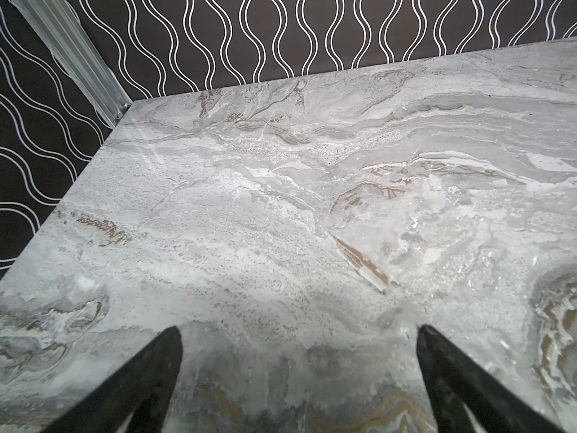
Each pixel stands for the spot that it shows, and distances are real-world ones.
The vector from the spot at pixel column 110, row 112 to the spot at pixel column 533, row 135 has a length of 22.3 inches.
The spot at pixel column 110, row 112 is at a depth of 16.2 inches.
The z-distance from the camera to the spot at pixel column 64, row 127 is 13.7 inches.
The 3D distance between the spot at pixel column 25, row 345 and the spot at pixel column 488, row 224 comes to 13.0 inches.
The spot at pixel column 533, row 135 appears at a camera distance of 8.4 inches.
